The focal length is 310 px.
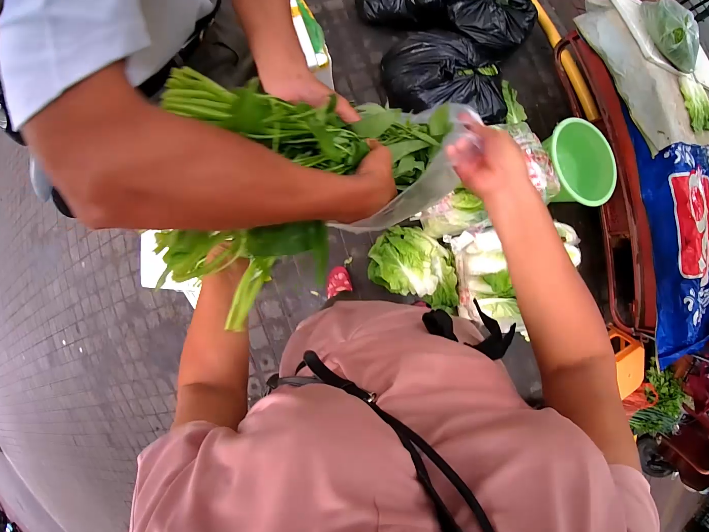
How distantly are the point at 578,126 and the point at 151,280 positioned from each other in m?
1.969

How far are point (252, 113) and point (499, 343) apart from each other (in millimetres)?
334

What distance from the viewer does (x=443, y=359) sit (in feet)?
0.871

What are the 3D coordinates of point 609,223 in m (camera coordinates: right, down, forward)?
(1.066, -0.197, 0.983)

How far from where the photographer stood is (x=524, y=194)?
27.8 centimetres

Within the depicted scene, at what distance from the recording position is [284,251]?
1.000 feet

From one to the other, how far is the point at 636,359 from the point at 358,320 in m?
1.300

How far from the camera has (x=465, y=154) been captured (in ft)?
1.087

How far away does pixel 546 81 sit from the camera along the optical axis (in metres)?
1.122

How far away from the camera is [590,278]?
1162 millimetres

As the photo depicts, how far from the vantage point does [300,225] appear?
0.319 m

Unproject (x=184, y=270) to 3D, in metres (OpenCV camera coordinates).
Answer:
(-0.147, 0.003, 0.242)

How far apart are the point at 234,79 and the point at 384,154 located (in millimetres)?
385

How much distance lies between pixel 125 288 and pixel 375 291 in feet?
3.923

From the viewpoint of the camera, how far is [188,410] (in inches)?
10.30

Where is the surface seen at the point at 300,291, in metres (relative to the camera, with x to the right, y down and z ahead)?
(-0.209, 0.097, 1.208)

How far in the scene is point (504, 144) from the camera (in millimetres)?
297
